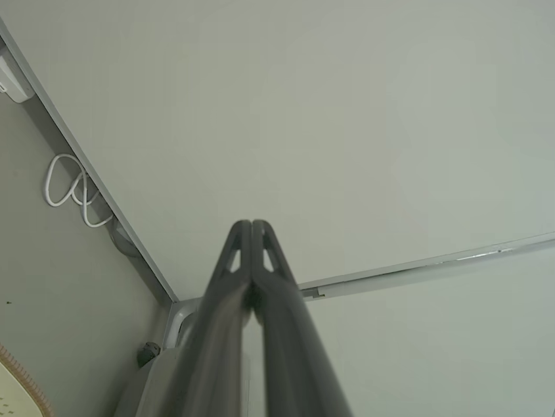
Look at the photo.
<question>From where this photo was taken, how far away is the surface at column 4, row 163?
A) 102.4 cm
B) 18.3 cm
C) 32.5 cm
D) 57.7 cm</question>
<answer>D</answer>
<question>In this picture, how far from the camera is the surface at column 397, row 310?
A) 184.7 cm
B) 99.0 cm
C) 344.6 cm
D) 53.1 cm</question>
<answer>B</answer>
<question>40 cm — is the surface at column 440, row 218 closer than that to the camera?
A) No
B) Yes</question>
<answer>A</answer>
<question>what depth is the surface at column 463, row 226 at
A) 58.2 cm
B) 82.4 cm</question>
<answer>B</answer>
